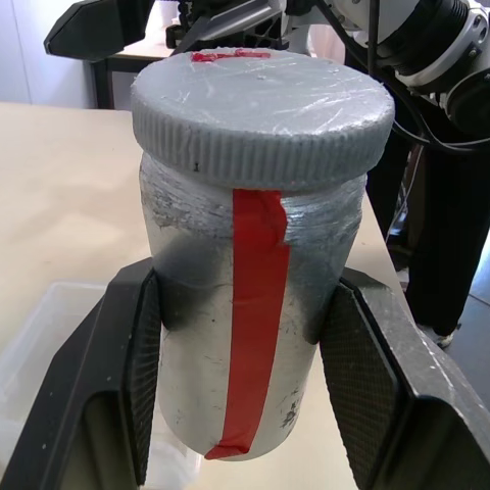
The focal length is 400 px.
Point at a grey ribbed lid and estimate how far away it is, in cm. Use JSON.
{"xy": [286, 121], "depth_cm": 6.1}
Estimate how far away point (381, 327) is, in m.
0.067
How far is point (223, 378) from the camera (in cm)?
8.7
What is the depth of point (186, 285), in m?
0.076
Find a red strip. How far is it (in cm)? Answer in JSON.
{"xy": [261, 254], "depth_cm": 6.7}
